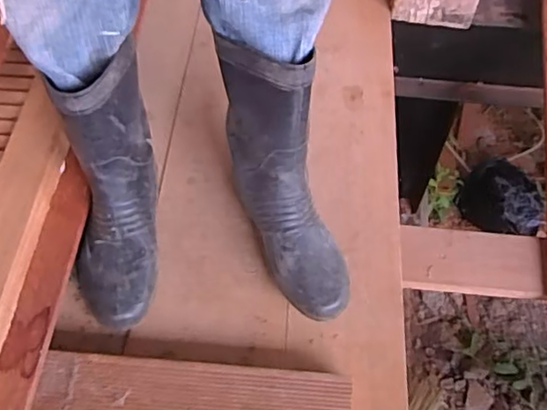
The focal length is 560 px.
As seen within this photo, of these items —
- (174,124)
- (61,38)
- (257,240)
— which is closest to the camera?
(61,38)

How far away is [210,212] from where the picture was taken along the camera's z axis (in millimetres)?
788

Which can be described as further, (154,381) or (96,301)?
(96,301)

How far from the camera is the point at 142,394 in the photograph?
0.603 m

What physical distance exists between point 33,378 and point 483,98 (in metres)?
1.024

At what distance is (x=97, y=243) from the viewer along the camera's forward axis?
70.7cm

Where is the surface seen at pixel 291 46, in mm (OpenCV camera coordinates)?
(18, -162, 583)

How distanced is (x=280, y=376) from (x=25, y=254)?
33.3 cm

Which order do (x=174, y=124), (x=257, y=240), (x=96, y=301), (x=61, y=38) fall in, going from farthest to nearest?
1. (x=174, y=124)
2. (x=257, y=240)
3. (x=96, y=301)
4. (x=61, y=38)

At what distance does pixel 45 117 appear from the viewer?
0.768 meters

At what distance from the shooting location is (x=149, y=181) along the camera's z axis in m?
0.725

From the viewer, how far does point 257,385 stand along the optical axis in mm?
611

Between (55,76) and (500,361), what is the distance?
1476 mm

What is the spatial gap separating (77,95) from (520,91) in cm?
95.1

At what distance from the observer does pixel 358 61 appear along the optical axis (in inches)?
36.83

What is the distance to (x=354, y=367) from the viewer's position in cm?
66.2

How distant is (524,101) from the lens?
1179mm

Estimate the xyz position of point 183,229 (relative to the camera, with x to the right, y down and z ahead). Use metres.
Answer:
(-0.120, 0.034, 0.757)

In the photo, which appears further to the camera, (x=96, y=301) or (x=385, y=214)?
(x=385, y=214)

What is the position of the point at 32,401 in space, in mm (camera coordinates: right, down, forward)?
(-255, 208, 596)

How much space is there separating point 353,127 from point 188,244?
32.0 cm

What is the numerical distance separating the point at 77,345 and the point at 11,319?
3.33 inches

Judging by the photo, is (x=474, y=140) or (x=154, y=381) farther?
(x=474, y=140)
